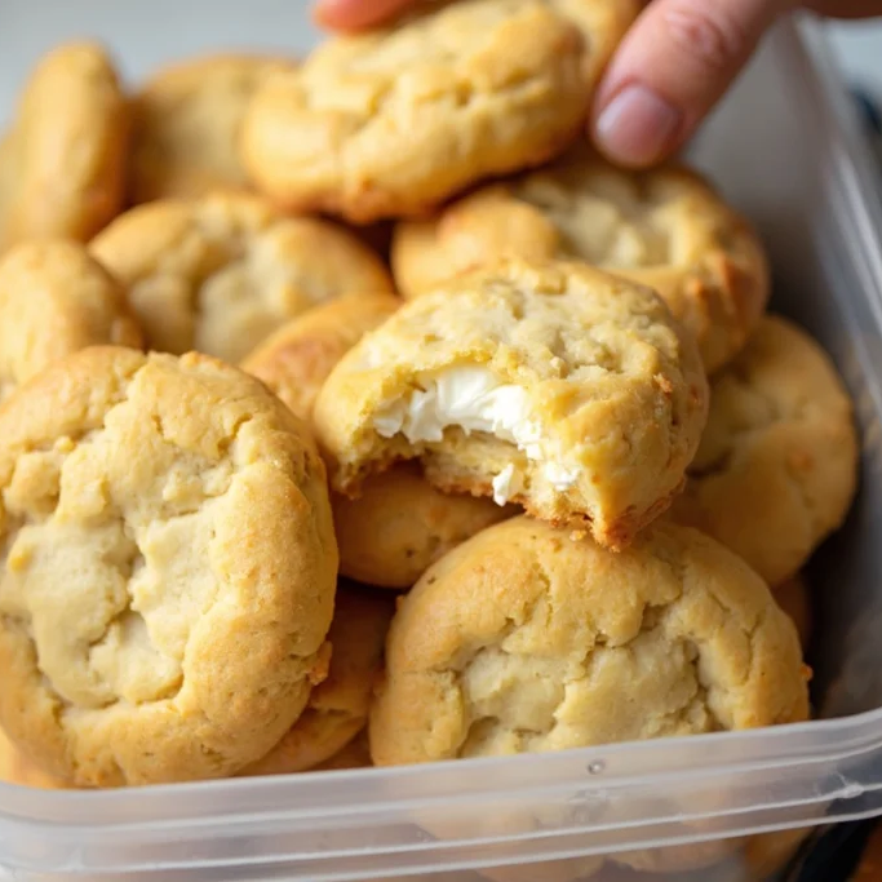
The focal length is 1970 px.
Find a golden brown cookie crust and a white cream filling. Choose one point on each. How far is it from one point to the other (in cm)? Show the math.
Golden brown cookie crust: at (583, 648), depth ~ 28.3 cm
White cream filling: at (475, 415), depth ~ 28.3 cm
Gap across the image ~ 3.7 cm
Depth gap = 28.3 - 28.3 = 0.0 cm
Distance = sqrt(gap across the image**2 + depth gap**2) = sqrt(3.7**2 + 0.0**2) = 3.7 cm
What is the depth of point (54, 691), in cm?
29.4
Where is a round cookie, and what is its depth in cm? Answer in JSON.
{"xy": [143, 564], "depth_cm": 29.2}
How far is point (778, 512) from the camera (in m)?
0.318
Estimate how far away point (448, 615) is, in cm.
28.5
